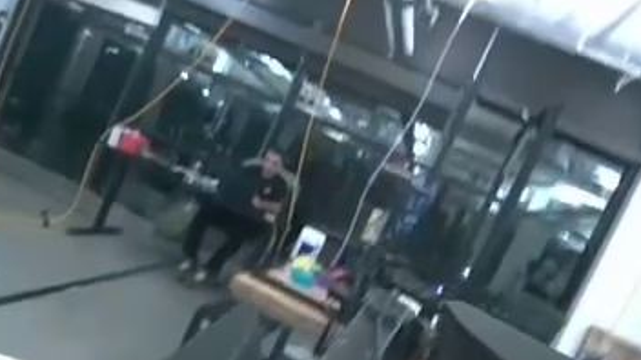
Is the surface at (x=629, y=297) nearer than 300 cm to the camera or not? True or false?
false

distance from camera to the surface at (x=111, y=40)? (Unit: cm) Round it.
509 cm

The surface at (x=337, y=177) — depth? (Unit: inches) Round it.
192 in

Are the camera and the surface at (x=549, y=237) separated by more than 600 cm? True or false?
false

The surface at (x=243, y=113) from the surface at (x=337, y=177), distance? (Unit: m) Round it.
0.97 m

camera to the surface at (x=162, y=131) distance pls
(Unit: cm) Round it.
502 cm

